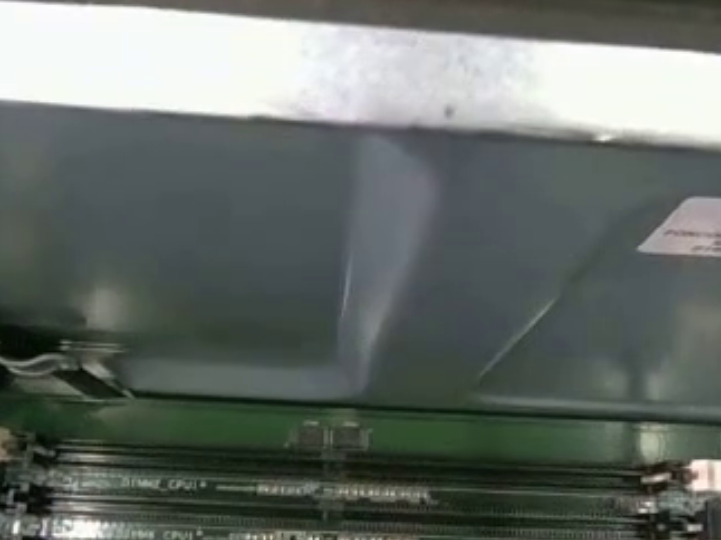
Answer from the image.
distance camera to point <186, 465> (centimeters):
19
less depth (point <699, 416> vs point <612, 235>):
point <612, 235>
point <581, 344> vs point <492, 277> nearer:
point <492, 277>
